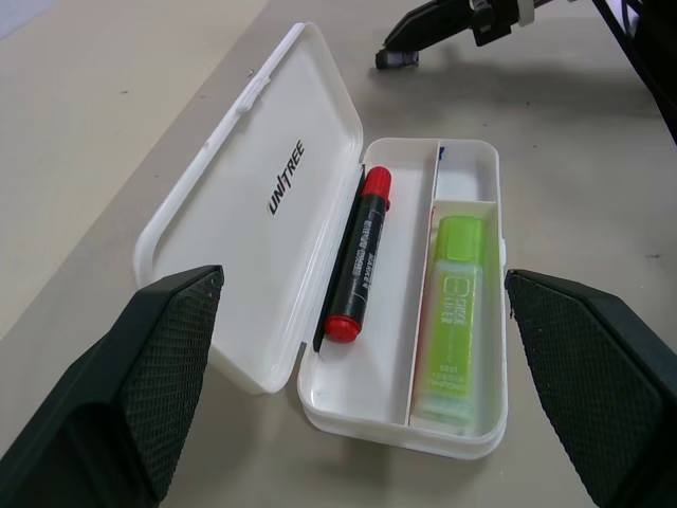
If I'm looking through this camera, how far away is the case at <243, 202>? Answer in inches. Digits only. 6.8
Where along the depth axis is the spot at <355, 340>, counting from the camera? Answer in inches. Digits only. 7.7
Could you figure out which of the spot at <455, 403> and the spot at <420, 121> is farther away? spot at <420, 121>
